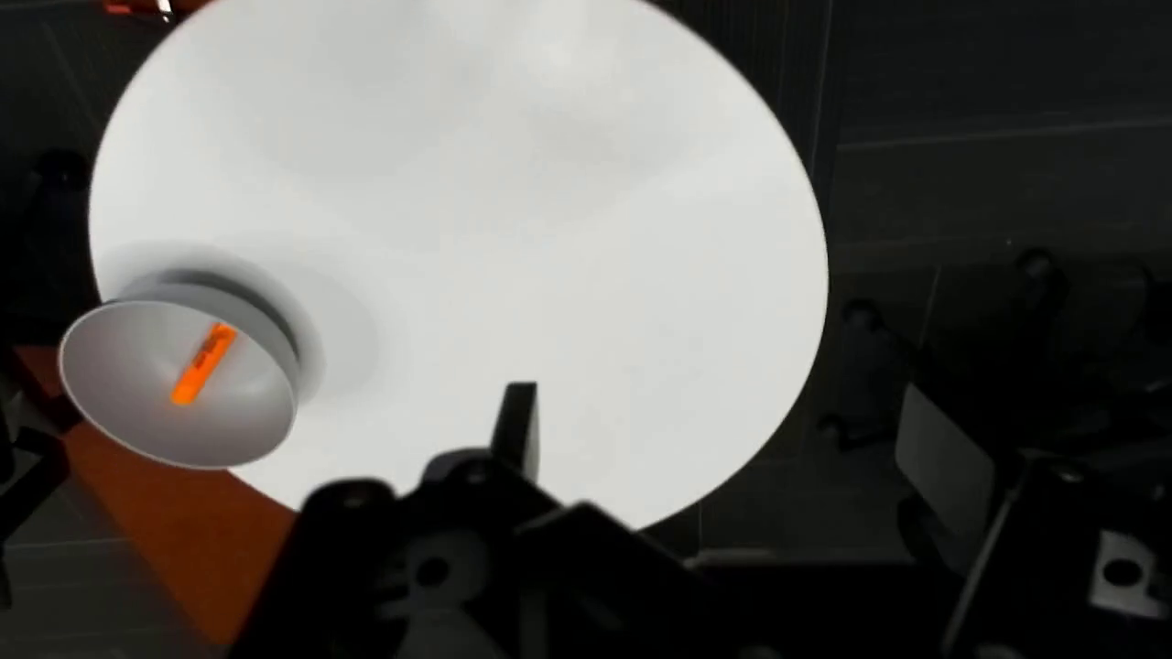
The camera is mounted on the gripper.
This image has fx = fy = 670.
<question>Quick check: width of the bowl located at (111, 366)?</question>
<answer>177 millimeters.</answer>
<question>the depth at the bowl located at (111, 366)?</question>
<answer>549 millimeters.</answer>
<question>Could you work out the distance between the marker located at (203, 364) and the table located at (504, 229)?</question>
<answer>282 millimeters.</answer>
